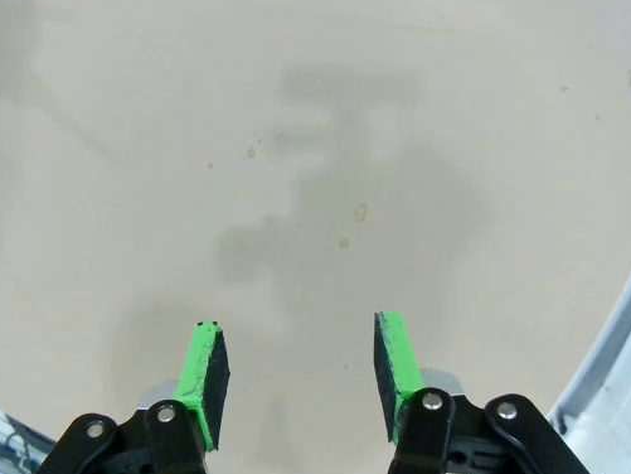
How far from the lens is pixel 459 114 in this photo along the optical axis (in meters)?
0.274

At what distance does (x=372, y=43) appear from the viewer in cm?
26.2

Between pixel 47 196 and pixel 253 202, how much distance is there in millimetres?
147

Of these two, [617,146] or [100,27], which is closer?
[100,27]

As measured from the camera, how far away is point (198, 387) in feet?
0.393

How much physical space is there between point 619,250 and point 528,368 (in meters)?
0.118

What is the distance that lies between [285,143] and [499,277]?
17.4cm

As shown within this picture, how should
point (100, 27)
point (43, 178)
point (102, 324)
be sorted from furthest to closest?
point (102, 324) → point (43, 178) → point (100, 27)

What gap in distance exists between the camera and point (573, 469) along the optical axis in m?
0.081

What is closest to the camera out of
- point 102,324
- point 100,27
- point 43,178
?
point 100,27

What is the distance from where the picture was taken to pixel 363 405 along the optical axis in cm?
32.7

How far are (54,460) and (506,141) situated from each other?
11.55 inches

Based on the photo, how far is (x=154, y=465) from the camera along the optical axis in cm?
8.9

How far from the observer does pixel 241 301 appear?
0.990 feet

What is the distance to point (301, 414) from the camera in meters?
0.328

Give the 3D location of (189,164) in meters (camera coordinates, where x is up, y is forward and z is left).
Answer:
(0.046, 0.277, 0.079)

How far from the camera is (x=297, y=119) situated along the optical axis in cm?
27.2

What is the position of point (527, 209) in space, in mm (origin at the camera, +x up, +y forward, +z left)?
(19, 292, -146)

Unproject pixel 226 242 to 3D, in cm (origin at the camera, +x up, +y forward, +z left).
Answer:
(-0.4, 29.1, 5.8)

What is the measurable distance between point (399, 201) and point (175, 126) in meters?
0.149

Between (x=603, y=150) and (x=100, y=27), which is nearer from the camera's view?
(x=100, y=27)

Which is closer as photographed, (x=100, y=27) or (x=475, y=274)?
(x=100, y=27)

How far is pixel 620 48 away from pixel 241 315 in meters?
0.339
